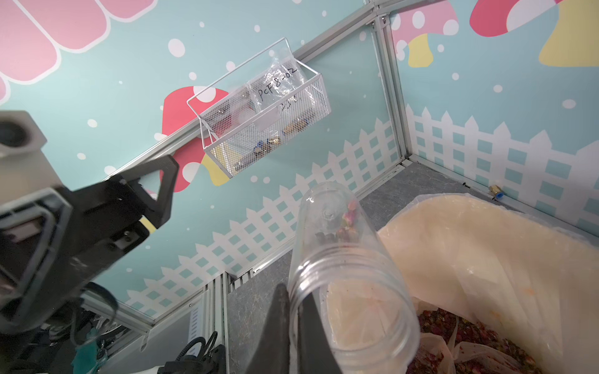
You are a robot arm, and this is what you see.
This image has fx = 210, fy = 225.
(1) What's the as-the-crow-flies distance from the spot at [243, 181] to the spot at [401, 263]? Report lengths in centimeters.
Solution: 45.0cm
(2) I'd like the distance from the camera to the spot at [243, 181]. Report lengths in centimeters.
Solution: 59.7cm
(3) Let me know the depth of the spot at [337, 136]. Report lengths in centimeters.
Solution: 63.3cm
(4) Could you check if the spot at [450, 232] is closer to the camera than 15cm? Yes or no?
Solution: No
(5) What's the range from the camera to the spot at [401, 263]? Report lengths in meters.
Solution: 0.252m
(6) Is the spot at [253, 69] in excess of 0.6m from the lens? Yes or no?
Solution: No
